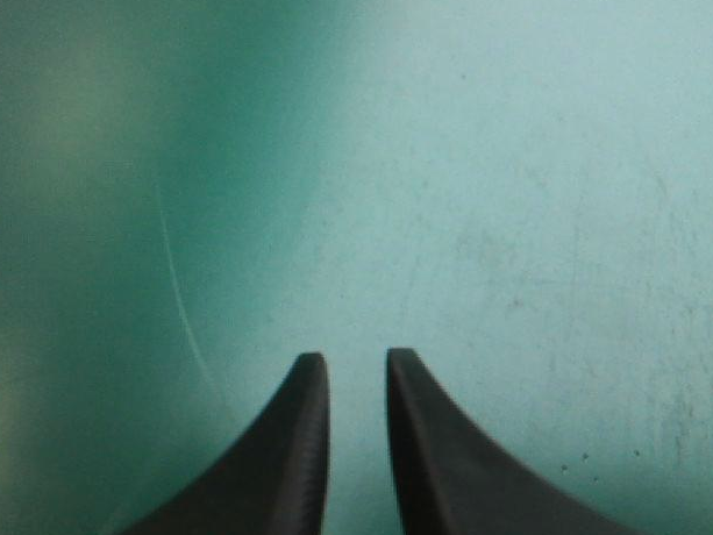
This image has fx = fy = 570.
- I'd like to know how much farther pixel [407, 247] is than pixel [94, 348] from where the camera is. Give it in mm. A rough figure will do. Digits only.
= 62
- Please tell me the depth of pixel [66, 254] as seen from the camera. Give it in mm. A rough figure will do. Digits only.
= 240
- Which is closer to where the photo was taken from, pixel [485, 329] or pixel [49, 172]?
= pixel [49, 172]
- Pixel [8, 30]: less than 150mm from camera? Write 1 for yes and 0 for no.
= 0
